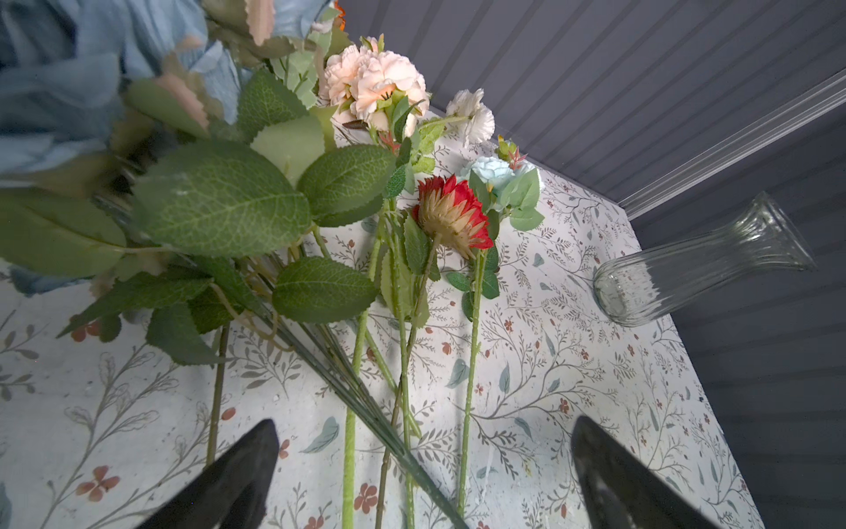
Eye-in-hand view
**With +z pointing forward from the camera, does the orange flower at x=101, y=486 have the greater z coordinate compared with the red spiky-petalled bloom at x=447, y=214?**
No

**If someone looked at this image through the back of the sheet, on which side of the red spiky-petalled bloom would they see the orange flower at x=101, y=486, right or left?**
Right

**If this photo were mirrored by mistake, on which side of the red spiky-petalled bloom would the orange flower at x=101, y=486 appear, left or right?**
Right

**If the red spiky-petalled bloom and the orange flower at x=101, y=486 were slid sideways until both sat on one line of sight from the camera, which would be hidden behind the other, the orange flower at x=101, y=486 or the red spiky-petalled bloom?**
The red spiky-petalled bloom

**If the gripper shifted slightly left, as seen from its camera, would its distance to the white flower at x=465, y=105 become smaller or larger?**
Larger

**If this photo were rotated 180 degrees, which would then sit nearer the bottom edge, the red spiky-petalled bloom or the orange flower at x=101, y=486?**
The red spiky-petalled bloom

